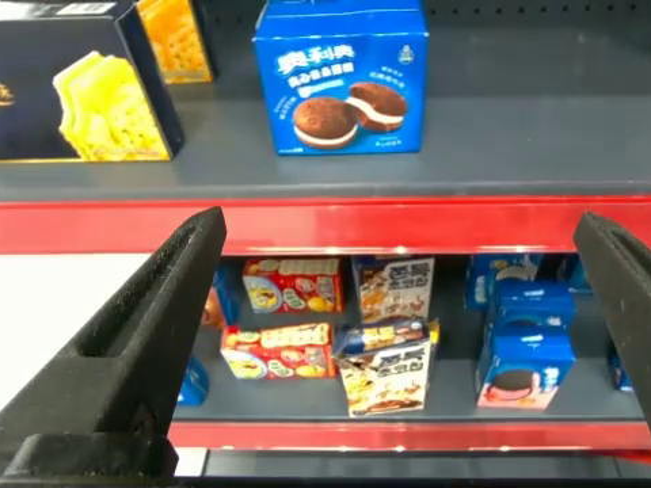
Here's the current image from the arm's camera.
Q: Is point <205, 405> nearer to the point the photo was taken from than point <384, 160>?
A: Nope.
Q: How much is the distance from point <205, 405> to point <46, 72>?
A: 45.6 cm.
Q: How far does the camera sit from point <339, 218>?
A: 29.1 cm.
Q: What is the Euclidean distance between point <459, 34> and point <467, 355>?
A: 41.2 cm.
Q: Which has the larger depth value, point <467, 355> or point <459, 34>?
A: Point <467, 355>.
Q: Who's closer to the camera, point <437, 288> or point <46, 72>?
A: Point <46, 72>.
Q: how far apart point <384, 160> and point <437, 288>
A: 42.8 cm.
